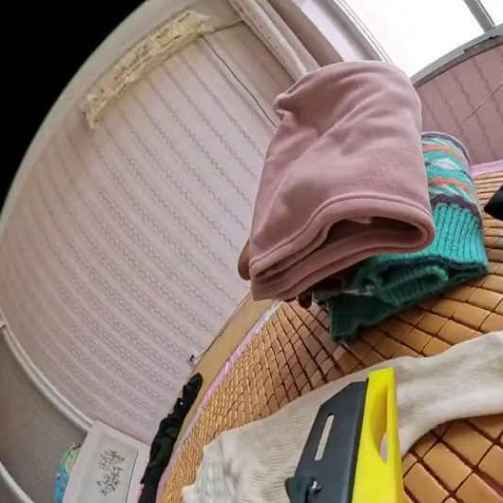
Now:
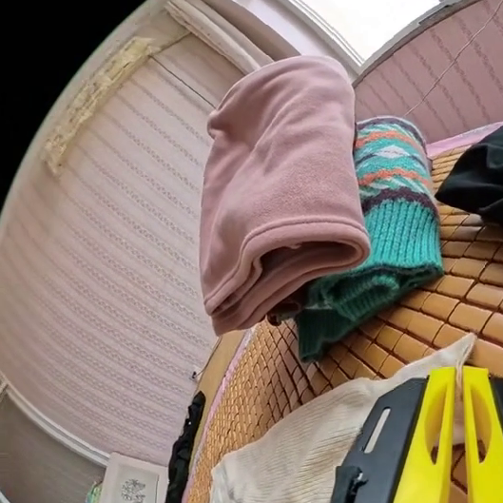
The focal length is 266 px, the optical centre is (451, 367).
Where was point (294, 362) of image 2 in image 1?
[318, 345]
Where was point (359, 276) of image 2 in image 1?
[412, 264]
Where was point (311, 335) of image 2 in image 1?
[347, 316]
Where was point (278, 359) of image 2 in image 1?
[297, 343]
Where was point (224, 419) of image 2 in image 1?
[225, 400]
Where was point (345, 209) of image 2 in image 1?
[419, 197]
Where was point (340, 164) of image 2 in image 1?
[416, 160]
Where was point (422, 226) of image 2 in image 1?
[471, 231]
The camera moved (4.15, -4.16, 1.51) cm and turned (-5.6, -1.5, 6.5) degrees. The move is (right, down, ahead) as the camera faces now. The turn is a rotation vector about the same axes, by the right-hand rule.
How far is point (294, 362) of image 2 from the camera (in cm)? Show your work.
Same point in image 1: (318, 345)
Lens distortion: too large to triangulate
Depth ≈ 38.4 cm
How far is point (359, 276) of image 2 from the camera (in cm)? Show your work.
Same point in image 1: (412, 264)
Lens distortion: too large to triangulate
Depth ≈ 24.3 cm
